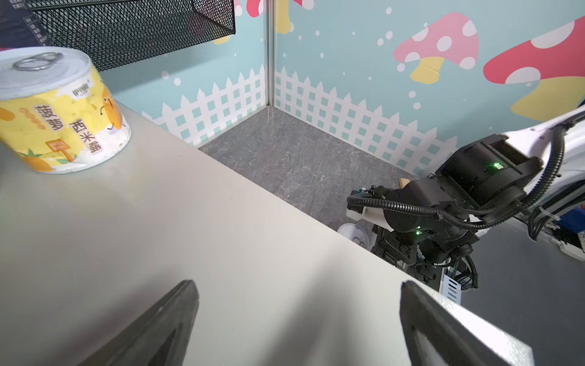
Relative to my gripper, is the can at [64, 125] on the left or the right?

left

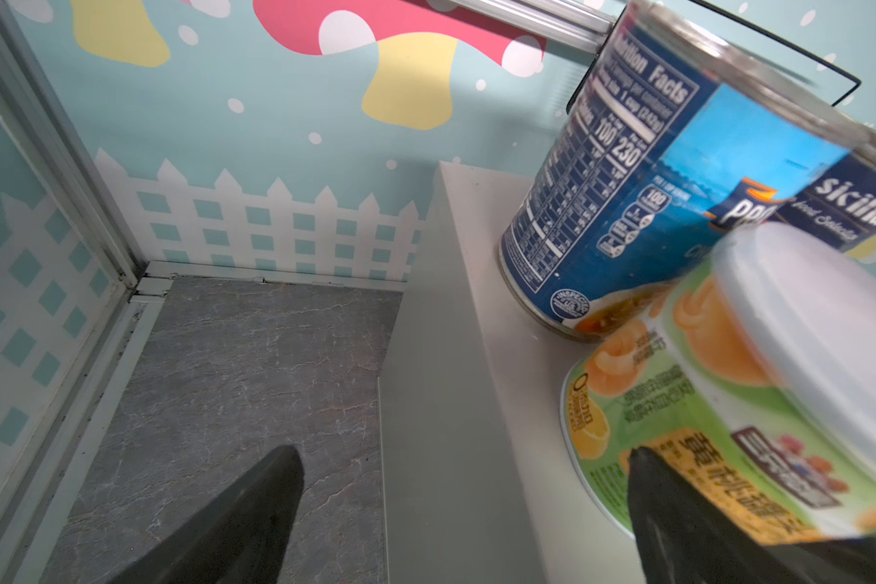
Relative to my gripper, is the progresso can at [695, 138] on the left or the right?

right

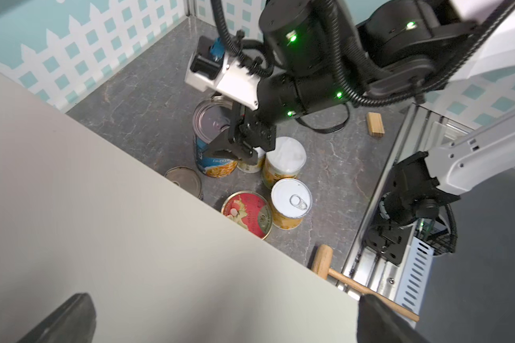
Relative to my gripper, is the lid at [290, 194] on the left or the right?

right

